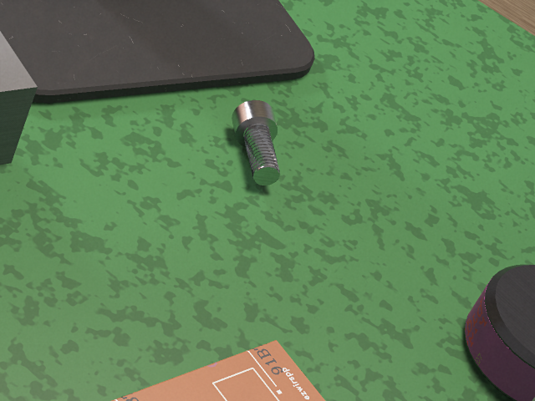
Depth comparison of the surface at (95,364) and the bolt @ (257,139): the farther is the bolt @ (257,139).
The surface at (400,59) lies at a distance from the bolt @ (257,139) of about 0.179m.
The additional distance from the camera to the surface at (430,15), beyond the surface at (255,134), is 0.190m.
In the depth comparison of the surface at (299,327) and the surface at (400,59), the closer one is the surface at (299,327).
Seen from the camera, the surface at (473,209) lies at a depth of 0.991m.
